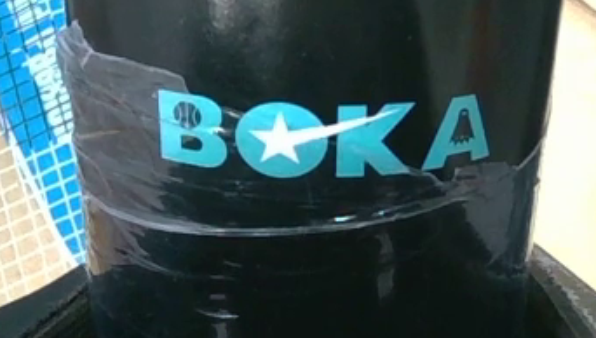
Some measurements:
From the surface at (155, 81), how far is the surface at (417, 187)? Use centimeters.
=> ~3 cm
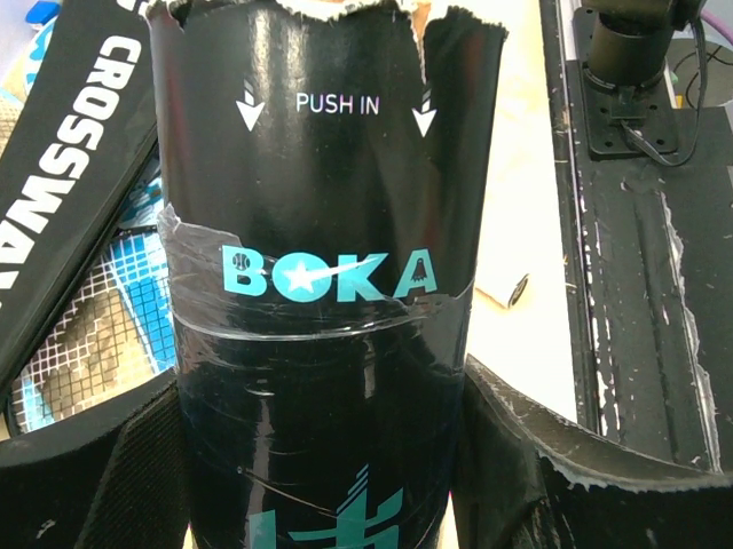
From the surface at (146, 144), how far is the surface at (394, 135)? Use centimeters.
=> ~48 cm
